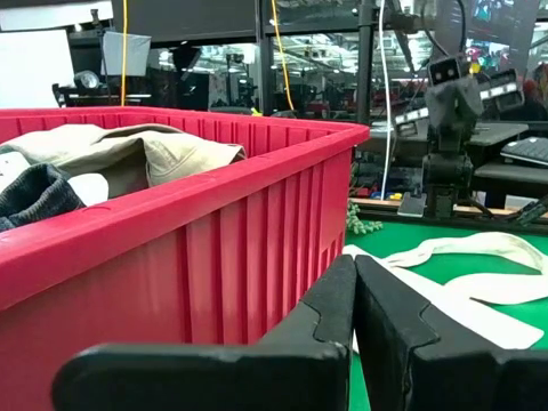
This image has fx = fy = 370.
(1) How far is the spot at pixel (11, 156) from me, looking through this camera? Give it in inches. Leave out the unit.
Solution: 14
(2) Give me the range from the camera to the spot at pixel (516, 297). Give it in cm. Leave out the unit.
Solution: 44
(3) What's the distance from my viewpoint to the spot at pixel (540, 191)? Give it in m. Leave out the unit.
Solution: 0.86
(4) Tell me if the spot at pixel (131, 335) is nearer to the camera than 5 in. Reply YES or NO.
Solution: NO
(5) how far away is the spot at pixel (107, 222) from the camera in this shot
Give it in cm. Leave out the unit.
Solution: 13
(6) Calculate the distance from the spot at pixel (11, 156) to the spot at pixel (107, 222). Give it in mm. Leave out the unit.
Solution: 301
